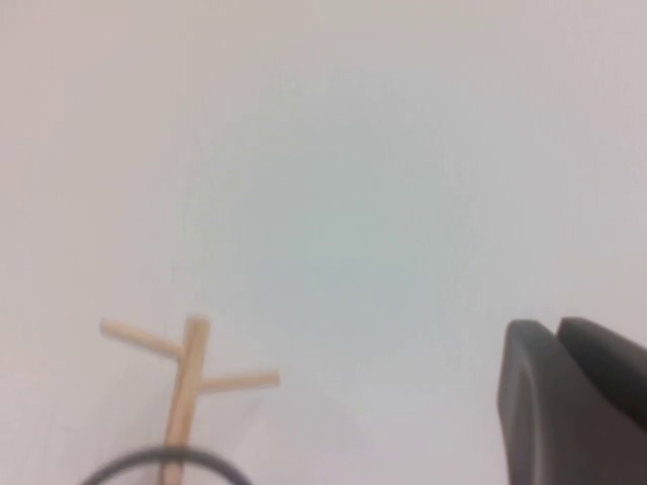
Query: Guess how far the surface at <364, 16> is from the lens.
Result: 48.2 cm
Query: what is distance of the surface at <279, 107> to the camera
Result: 47.2 cm
Query: How far back from the lens is the surface at <297, 136>?
Result: 46.9 cm
Query: What's the z-distance of the surface at <338, 119> from the camera?
Result: 47.1 cm
Query: What's the range from the camera to the surface at <307, 99>?
Result: 47.3 cm
Query: Tell me the distance between the surface at <279, 107> and the surface at <338, 119>.
Result: 4.6 cm
Query: Find the distance between the surface at <305, 21> and the camera.
Result: 48.1 cm
Query: How far off is the surface at <394, 99> from whoever took this picture?
Result: 47.2 cm
